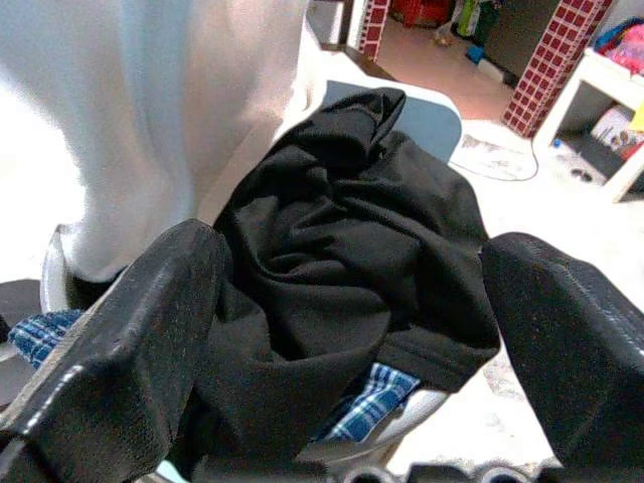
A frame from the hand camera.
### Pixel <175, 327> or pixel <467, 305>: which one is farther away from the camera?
Pixel <467, 305>

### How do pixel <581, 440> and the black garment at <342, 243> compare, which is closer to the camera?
Pixel <581, 440>

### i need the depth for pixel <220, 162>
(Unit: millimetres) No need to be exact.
223 millimetres

